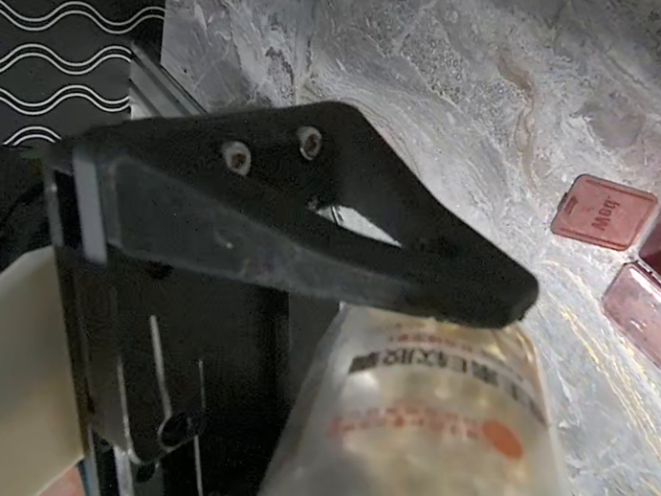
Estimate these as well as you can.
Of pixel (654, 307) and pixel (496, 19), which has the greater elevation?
Pixel (654, 307) is higher.
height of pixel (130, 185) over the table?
Its height is 228 mm.
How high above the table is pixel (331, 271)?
Its height is 207 mm.
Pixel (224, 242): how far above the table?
Its height is 218 mm.
